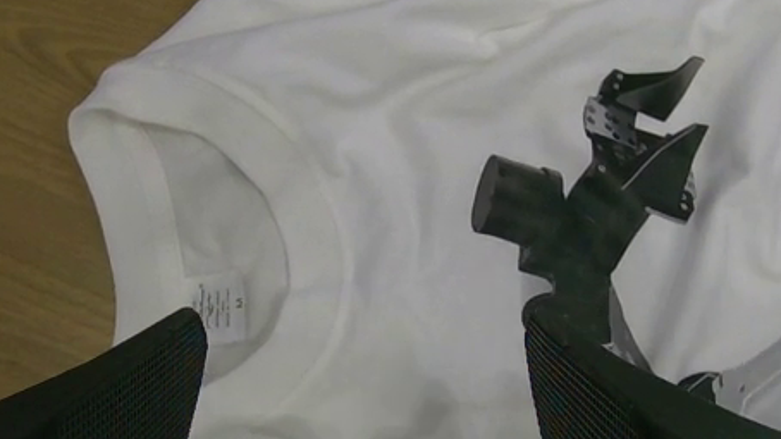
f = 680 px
Operator: Which of the small label at column 224, row 302 or the ribbed collar at column 300, row 190 sits with a smaller gap to the image's lower border?
a. the small label
b. the ribbed collar
Robot: a.
Operator: To shove the small label at column 224, row 302 toward the middle of the image, which side of it do you press on, left or right?
a. right
b. left
Robot: b.
Operator: Suppose a haze effect is added that grows stronger toward the bottom of the picture; which of the small label at column 224, row 302 or the ribbed collar at column 300, row 190 looks hazier?
a. the ribbed collar
b. the small label
Robot: b.
